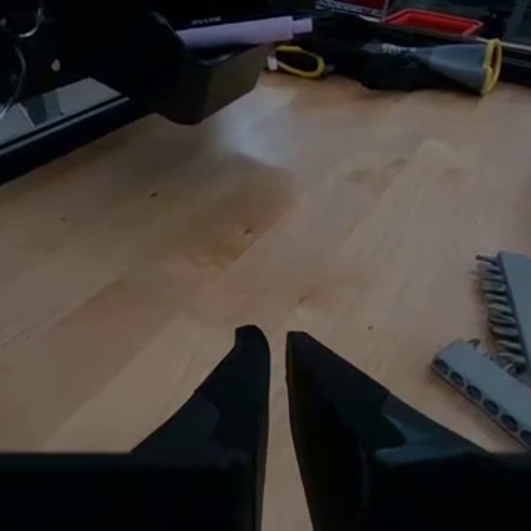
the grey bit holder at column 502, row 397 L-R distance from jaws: 10.1 cm to the right
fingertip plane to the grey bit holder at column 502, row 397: 6.7 cm
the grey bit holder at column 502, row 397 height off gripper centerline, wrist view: 5.9 cm down
